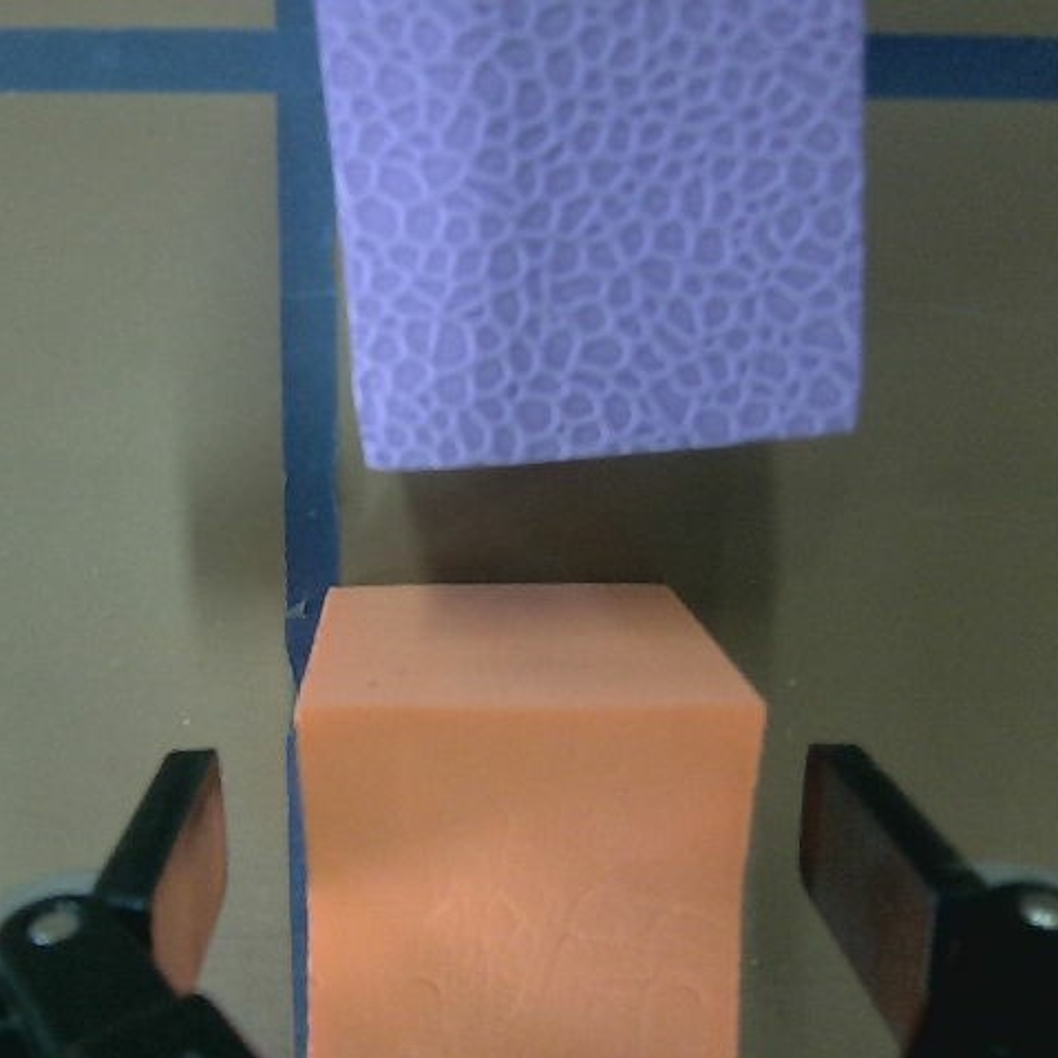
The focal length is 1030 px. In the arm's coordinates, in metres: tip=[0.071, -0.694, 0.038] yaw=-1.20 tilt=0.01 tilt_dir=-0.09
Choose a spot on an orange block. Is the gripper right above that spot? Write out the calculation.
Orange block: pixel (520, 774)
Going straight down, the gripper lands at: (512, 777)
Gap right in the picture ≈ 0.000 m
Gap up in the picture ≈ 0.011 m
Picture right, in the arm's axes = (cos(yaw), sin(yaw)) = (cos(-1.20), sin(-1.20)) = (0.362, -0.932)
Picture up, in the arm's axes = (-sin(yaw), cos(yaw)) = (0.932, 0.362)
Move = gap right × picture right + gap up × picture up = 0.000 × (0.362, -0.932) + 0.011 × (0.932, 0.362) = (0.010, 0.004) m
New position = tip + move = (0.071, -0.694) + (0.010, 0.004) = (0.081, -0.690) m
Distance to move = √(0.010² + 0.004²) = 0.011 m
Lined up (within 0.02 m)? 0.011 < 0.02, so yes
